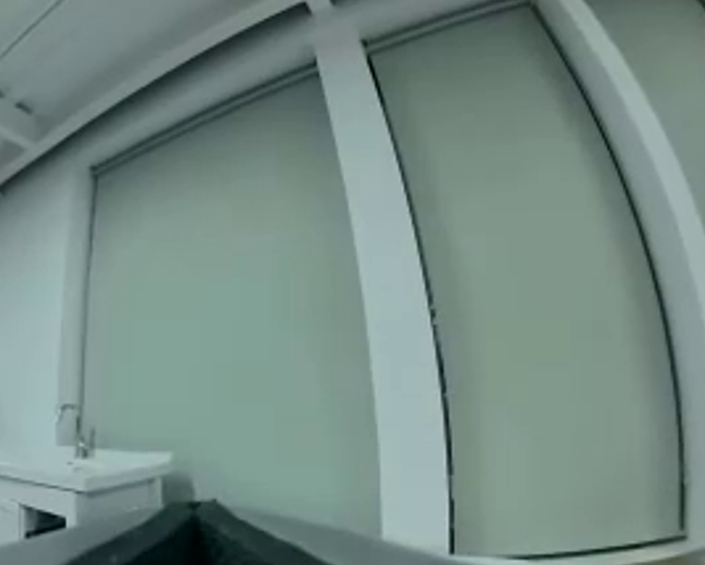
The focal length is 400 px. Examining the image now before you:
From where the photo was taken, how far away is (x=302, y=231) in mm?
1660

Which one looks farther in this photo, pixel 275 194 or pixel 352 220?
pixel 275 194

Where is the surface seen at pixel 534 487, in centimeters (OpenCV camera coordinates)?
(62.0, 62.6, 124.5)

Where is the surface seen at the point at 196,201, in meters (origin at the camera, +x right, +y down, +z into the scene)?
(-0.739, -0.410, 1.841)

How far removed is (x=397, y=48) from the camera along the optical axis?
1768 millimetres

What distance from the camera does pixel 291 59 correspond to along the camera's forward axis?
5.932 feet

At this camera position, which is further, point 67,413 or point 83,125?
point 83,125

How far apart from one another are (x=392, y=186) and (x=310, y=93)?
725 millimetres

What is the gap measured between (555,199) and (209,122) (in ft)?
5.32

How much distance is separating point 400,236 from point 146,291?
48.53 inches

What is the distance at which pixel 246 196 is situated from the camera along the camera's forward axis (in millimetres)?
1774

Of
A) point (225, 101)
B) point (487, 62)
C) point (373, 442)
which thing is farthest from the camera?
point (225, 101)

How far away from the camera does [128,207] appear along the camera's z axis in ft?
6.47

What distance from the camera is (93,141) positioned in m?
1.98

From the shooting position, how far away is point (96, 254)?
76.79 inches

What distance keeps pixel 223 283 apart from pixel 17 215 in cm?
181.6

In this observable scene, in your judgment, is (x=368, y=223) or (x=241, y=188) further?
(x=241, y=188)

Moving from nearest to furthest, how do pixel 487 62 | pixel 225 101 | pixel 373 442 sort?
pixel 373 442, pixel 487 62, pixel 225 101

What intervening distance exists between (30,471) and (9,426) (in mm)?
1108

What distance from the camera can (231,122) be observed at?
6.292 feet

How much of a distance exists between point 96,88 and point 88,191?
641 millimetres

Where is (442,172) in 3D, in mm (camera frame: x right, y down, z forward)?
(349, -409, 1580)

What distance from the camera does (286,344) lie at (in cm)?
154.9
